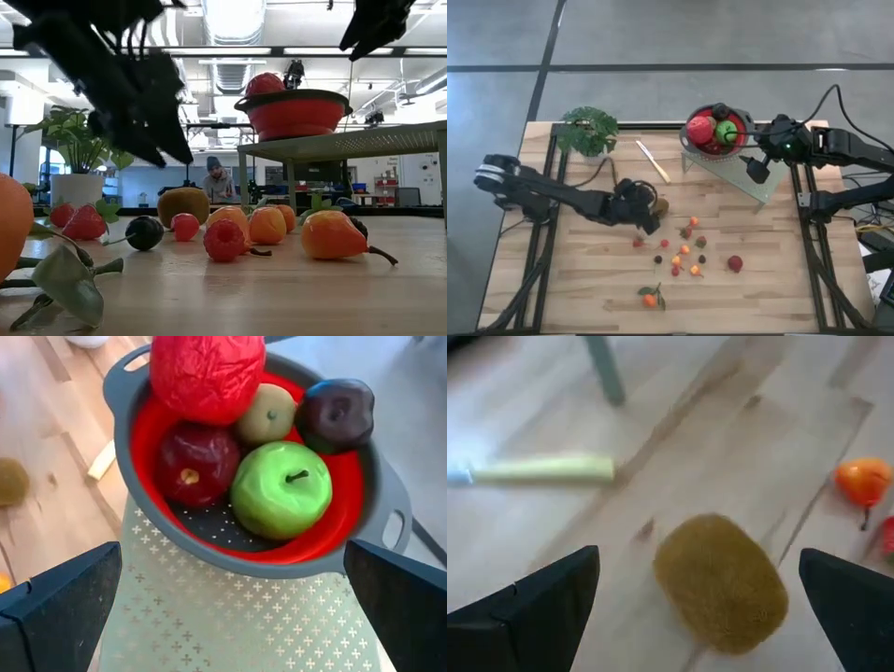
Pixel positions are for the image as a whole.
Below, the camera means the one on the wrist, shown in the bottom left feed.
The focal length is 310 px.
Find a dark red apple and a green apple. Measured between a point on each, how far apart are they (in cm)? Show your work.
Dark red apple: at (198, 464), depth ≈ 21.7 cm
Green apple: at (281, 490), depth ≈ 22.0 cm
Offset across the image ≈ 6.2 cm
Depth offset = 22.0 - 21.7 = 0.3 cm
Straight-line distance = √(offset across the image² + depth offset²) = √(6.2² + 0.3²) = 6.2 cm
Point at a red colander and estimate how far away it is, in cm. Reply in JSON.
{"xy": [365, 487], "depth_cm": 23.6}
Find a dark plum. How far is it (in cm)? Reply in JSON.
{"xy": [340, 414], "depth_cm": 21.5}
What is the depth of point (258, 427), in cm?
23.5
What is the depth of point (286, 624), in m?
0.244
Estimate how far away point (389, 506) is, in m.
0.215
